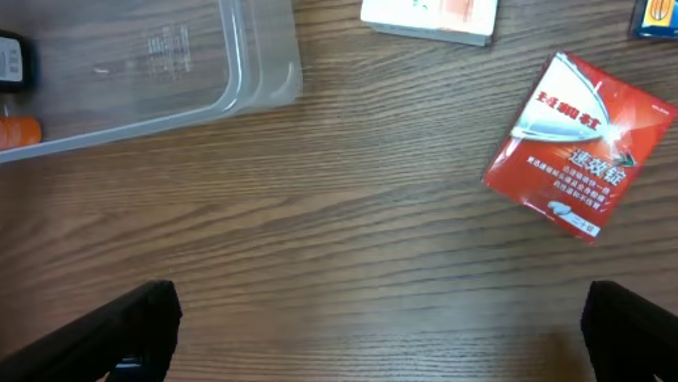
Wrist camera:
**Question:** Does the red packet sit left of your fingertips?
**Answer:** nope

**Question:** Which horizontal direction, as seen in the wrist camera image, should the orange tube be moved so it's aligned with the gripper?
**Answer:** right

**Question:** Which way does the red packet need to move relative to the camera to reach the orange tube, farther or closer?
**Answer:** farther

